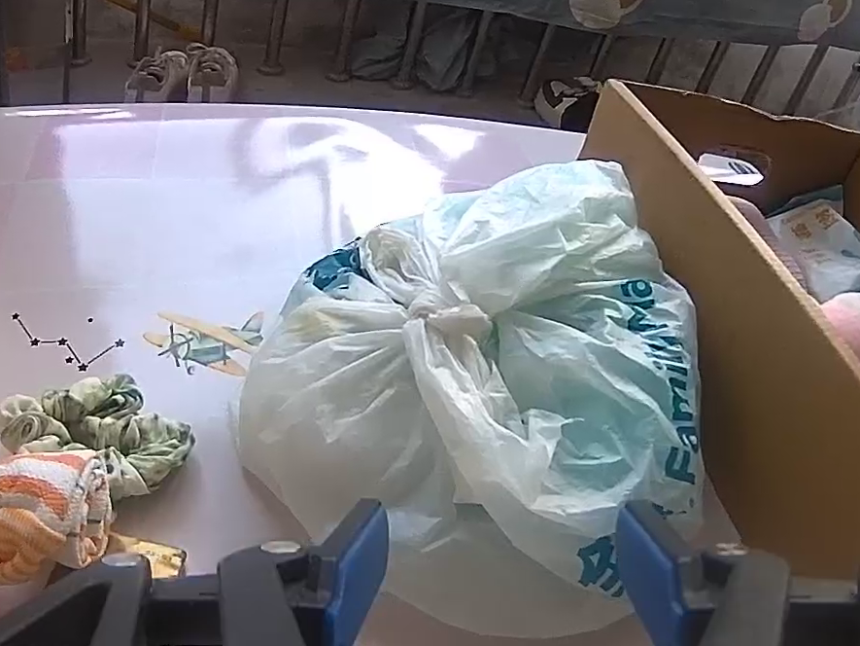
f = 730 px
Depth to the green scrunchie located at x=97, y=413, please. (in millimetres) 304 millimetres
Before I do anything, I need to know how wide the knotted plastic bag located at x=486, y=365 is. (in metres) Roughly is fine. 0.20 metres
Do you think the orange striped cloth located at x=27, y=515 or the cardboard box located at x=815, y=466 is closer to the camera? the orange striped cloth
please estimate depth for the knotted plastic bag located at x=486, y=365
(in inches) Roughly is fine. 12 inches
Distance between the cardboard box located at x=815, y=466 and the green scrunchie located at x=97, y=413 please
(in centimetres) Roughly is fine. 34 centimetres
